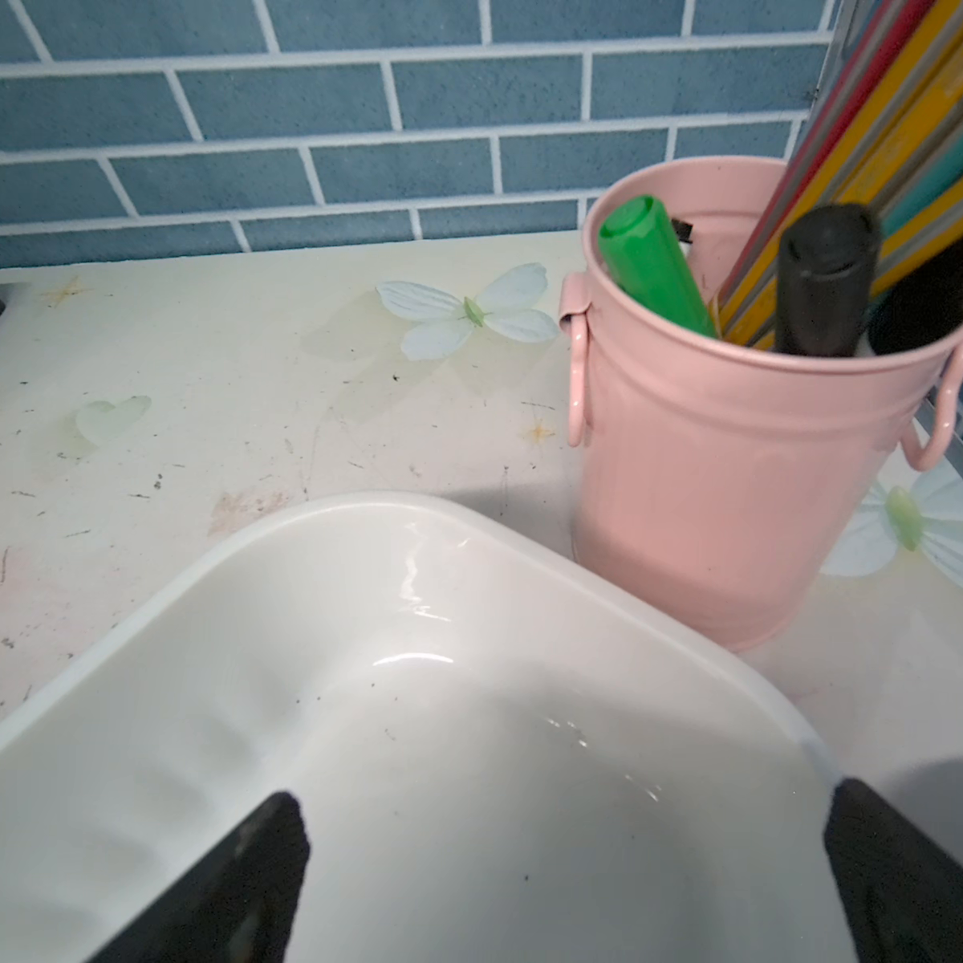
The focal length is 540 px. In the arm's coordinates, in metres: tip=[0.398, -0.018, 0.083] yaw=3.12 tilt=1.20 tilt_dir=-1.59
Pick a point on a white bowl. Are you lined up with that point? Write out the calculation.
White bowl: at (359, 517)
Spot straight below the gripper: (558, 882)
Offset right in the picture ~ -0.058 m
Offset up in the picture ~ 0.074 m
Picture right, in the arm's axes = (cos(yaw), sin(yaw)) = (cos(3.12), sin(3.12)) = (-1.000, 0.022)
Picture up, in the arm's axes = (-sin(yaw), cos(yaw)) = (-0.022, -1.000)
Move = offset right * picture right + offset up * picture up = -0.058 * (-1.000, 0.022) + 0.074 * (-0.022, -1.000) = (0.056, -0.075) m
Target = tip + move = (0.398, -0.018) + (0.056, -0.075) = (0.454, -0.093) m
Distance to move = sqrt(0.056**2 + (-0.075)**2) = 0.094 m
Lined up (within 0.02 m)? 0.094 >= 0.02, so no
